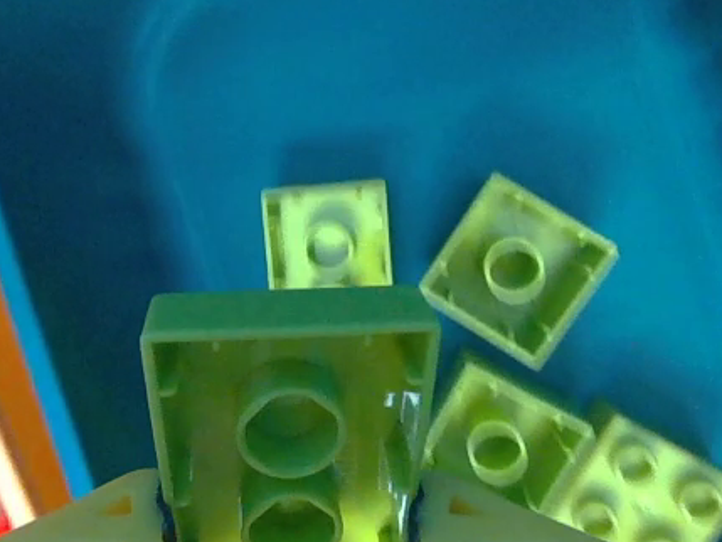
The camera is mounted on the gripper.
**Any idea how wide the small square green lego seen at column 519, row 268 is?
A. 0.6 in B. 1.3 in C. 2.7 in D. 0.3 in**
B. 1.3 in

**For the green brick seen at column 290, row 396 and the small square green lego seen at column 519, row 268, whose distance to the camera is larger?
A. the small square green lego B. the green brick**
A. the small square green lego

